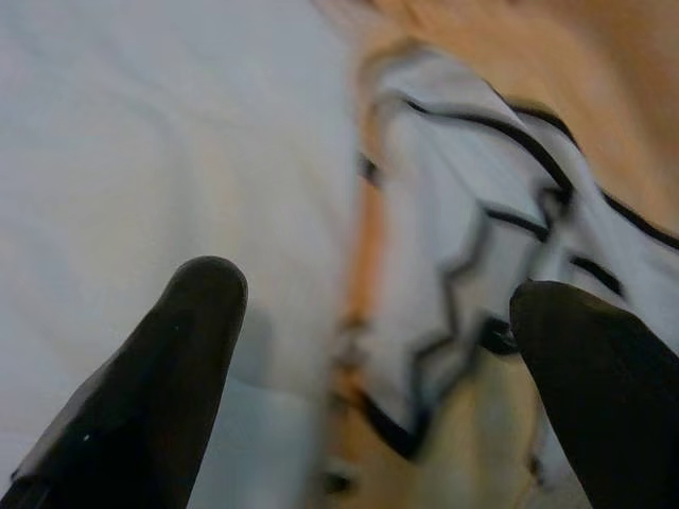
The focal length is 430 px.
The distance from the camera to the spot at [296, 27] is 206 millimetres.
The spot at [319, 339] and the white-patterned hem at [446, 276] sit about 48 millimetres from each other.
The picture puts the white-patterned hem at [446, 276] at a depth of 147 millimetres.
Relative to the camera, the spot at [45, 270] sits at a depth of 132 millimetres.
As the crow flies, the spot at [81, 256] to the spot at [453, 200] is 127 millimetres.
